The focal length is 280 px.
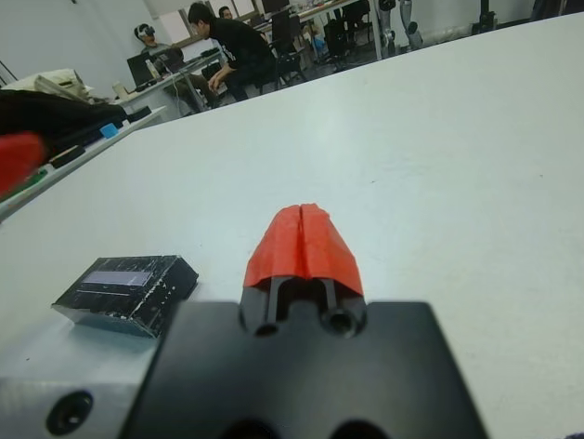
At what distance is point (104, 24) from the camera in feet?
9.22

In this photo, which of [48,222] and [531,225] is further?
[48,222]

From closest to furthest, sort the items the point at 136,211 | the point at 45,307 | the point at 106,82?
the point at 45,307 < the point at 136,211 < the point at 106,82

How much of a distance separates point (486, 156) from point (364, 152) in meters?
0.11

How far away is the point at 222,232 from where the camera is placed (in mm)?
269

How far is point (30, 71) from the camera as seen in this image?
2.25m

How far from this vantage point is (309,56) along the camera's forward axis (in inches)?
129.44

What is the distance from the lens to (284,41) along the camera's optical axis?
246.1 cm

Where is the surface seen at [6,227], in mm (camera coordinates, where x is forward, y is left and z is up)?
(594, 612, -17)

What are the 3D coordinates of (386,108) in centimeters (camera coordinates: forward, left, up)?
(37.4, -12.6, 14.7)

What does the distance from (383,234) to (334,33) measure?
3.63 meters

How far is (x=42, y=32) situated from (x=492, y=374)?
11.458ft

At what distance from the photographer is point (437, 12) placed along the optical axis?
2.57 metres

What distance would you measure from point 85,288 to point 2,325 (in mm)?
154

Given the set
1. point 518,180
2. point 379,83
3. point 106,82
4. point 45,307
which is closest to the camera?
point 518,180

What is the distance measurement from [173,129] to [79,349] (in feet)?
2.18

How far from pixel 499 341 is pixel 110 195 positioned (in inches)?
21.96

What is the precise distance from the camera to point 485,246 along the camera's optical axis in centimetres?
15.4

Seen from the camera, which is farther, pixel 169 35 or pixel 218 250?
pixel 169 35

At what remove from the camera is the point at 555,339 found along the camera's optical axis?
10.7 centimetres

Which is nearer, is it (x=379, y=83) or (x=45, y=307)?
(x=45, y=307)

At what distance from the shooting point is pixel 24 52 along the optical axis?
2226 millimetres

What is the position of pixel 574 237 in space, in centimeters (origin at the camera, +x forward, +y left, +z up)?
(13.9, -14.9, -0.9)
